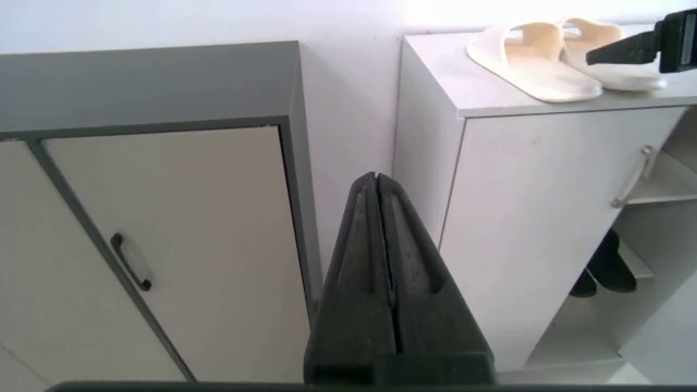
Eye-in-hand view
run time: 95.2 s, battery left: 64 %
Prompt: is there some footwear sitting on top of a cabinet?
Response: yes, there's a pair of pale slippers up there.

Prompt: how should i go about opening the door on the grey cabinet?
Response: grip the black handle and pull gently

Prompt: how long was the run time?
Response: 95.2 s

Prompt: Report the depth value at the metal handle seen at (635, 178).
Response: Roughly 38.2 cm from the viewpoint.

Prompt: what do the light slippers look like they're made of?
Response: soft foam or rubber

